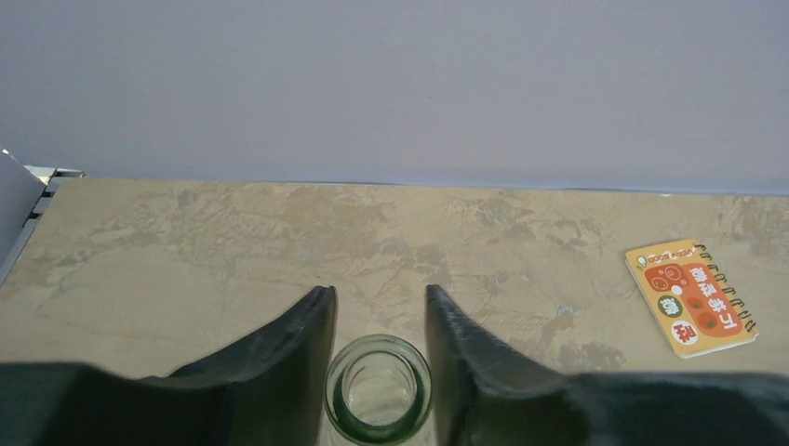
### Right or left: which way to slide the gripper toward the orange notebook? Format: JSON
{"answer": "right"}

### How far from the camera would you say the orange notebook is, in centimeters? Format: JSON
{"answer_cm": 36.8}

